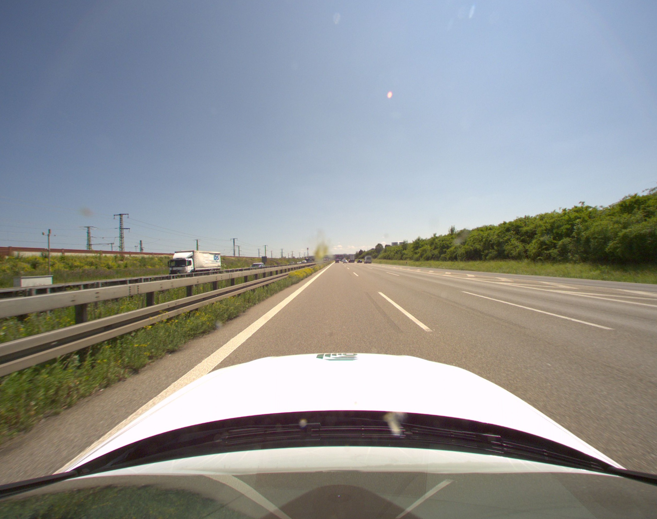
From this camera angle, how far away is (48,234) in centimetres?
2241

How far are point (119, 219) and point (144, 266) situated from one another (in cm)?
2696

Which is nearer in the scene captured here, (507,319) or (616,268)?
(507,319)

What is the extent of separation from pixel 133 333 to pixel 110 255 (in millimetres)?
44820

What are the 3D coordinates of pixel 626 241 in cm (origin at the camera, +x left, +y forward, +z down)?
(-2169, 1774, -127)

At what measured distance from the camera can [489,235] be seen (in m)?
36.3

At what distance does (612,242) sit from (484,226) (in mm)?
32059

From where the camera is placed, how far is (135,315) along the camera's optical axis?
13.7ft

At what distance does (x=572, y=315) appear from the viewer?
6201 mm

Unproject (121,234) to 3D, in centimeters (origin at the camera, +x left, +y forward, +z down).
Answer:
(4501, 5561, -537)

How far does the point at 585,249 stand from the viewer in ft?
72.2

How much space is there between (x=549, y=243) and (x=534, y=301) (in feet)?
80.7

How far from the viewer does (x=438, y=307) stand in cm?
758

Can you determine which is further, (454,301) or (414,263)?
(414,263)

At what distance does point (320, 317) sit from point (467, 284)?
34.4 feet

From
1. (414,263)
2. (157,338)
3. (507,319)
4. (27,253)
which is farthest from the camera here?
(414,263)

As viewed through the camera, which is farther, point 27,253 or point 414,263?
point 414,263

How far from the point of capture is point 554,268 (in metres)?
22.0

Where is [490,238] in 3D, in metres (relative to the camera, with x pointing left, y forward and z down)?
(-23.55, 35.91, -3.01)

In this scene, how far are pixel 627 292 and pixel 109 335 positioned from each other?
1618 cm

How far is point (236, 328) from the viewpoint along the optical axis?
5.55 meters

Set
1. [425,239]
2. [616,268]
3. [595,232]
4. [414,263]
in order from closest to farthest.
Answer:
[616,268], [595,232], [414,263], [425,239]

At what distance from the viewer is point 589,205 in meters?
25.8
